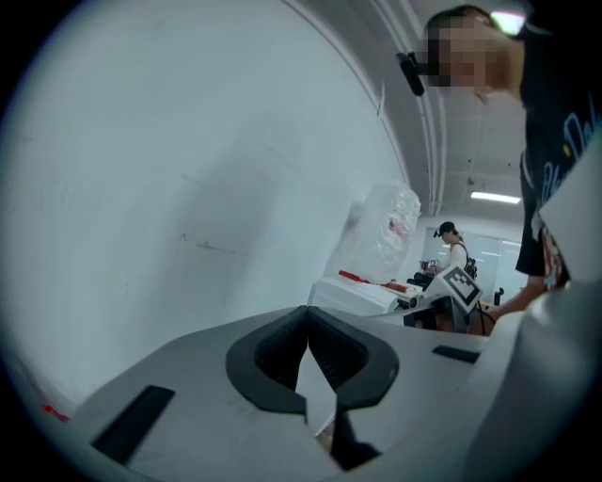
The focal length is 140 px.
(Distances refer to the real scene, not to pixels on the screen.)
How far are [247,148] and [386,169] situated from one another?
3.500 ft

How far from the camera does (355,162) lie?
2.105 feet

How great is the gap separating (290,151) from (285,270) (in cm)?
38.2

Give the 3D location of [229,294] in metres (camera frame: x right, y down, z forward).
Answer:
(-0.202, 0.148, 0.347)

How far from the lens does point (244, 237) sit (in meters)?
0.353

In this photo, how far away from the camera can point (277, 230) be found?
41.6 centimetres

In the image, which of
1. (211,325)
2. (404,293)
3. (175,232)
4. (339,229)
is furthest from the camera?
(404,293)

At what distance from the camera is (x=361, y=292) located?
0.470 metres

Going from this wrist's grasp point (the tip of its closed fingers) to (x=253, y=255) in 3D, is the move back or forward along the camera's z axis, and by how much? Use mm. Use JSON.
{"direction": "forward", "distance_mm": 269}

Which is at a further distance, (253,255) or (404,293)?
(404,293)

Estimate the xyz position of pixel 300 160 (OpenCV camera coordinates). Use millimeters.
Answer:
(-9, -256, 424)

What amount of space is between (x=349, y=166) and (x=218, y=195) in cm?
57.7

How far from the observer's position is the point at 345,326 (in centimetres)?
7.6

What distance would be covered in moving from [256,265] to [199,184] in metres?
0.250

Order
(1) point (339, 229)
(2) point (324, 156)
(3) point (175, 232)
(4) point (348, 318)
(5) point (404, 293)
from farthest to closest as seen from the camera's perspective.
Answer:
(5) point (404, 293)
(1) point (339, 229)
(2) point (324, 156)
(3) point (175, 232)
(4) point (348, 318)

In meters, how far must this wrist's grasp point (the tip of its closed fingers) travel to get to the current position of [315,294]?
0.485

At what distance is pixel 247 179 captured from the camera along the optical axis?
0.329 metres

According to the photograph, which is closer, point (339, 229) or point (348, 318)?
point (348, 318)

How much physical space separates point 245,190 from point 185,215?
0.491 ft

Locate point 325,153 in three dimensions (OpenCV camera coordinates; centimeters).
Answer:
(8.7, -33.2, 49.7)

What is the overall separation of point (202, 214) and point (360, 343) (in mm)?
349

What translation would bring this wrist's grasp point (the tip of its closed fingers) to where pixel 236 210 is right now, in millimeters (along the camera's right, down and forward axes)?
(-172, -126, 216)

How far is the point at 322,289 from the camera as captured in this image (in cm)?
54.4

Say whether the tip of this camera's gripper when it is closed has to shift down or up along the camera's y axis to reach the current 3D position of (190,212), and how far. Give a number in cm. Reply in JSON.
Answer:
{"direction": "up", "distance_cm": 11.3}

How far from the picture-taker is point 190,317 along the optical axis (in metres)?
0.279

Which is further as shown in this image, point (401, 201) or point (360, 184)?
point (360, 184)

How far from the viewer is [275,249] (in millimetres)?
424
